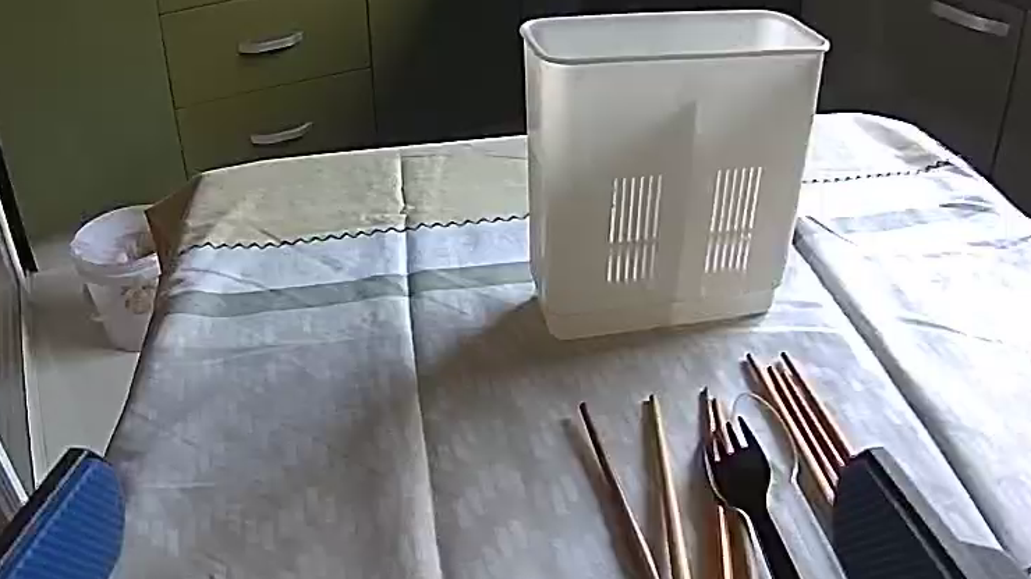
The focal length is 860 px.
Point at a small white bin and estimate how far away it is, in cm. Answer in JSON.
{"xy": [672, 130], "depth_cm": 38.9}
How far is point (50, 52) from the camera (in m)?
1.600
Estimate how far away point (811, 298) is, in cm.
46.8
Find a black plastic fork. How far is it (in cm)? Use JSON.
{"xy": [733, 462], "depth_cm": 34.5}
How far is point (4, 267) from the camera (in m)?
1.546
